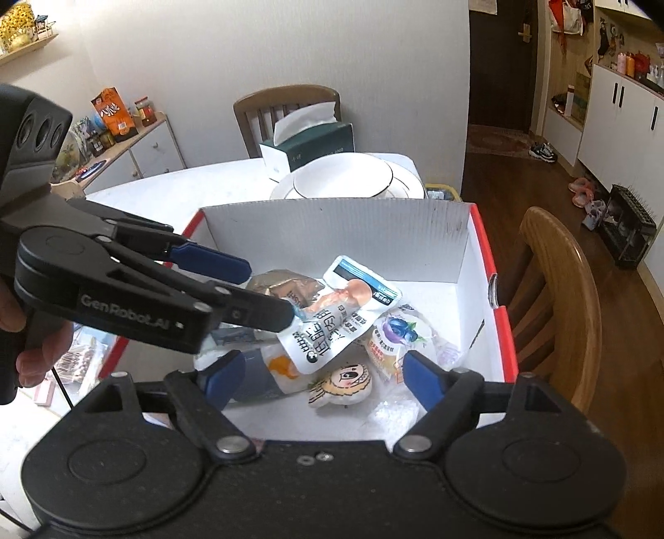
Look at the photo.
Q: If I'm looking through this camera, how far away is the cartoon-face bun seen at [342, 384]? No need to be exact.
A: 0.23 m.
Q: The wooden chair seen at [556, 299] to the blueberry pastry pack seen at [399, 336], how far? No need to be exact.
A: 0.25 m.
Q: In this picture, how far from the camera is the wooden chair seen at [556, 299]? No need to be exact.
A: 0.31 m.
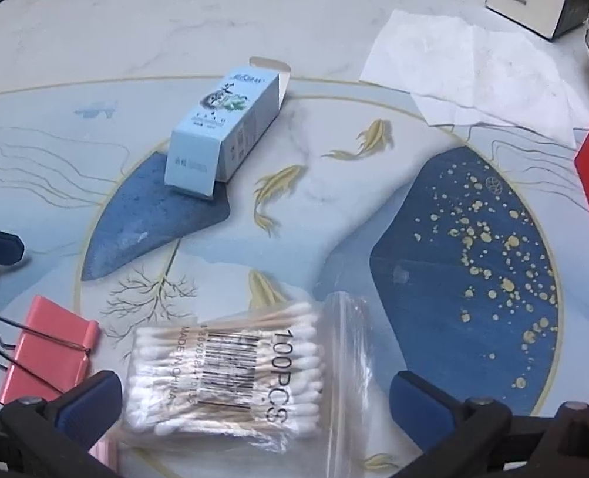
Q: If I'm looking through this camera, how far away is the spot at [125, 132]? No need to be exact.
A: 0.26 m.
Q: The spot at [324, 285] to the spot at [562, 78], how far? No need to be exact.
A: 0.30 m.
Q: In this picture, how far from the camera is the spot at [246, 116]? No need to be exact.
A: 0.22 m.
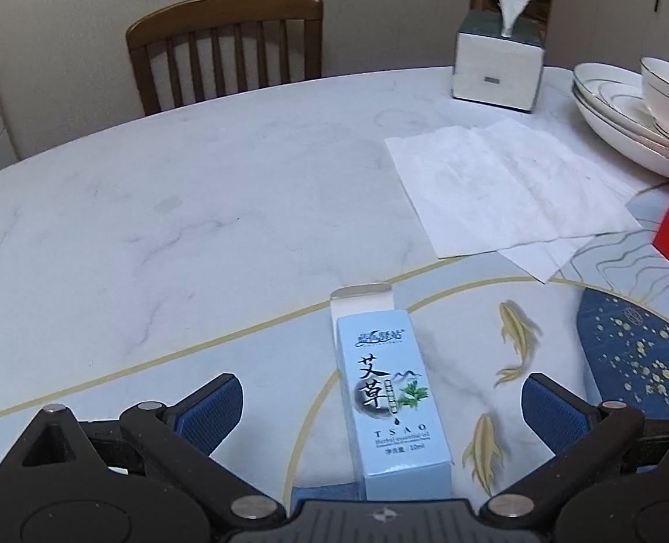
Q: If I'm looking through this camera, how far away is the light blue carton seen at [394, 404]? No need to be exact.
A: 0.15 m.
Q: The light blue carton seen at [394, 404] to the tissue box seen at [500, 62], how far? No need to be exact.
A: 0.35 m.
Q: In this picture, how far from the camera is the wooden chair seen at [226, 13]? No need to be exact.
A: 0.84 m.
